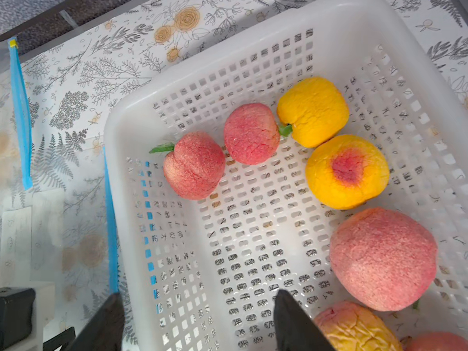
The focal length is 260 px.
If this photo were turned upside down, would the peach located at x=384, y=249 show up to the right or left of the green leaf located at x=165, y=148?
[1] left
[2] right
[1]
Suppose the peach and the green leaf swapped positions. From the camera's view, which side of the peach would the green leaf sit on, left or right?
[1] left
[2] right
[2]
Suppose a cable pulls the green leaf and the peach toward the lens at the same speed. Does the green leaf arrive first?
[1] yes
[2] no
[2]
